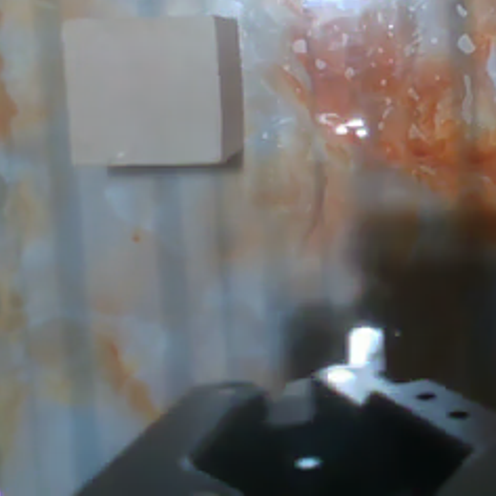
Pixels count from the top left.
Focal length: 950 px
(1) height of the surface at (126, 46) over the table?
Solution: About 0.060 meters.
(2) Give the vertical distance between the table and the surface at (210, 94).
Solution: About 0.060 meters.
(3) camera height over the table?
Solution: About 0.423 meters.
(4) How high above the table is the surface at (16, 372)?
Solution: About 0.000 meters.
